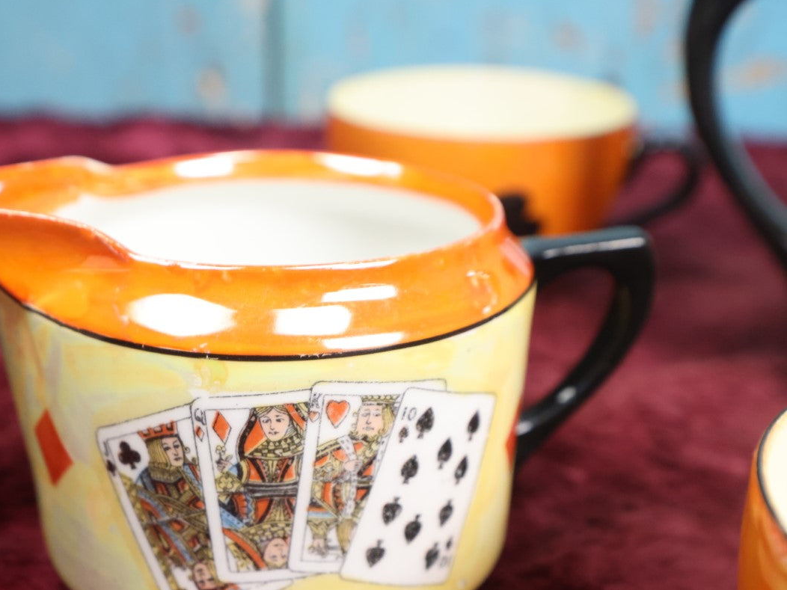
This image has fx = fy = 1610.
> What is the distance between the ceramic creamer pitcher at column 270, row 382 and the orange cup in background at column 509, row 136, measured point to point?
16.5 cm
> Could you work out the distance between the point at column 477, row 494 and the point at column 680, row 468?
8.8 cm
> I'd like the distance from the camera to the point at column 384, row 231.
32.6 cm
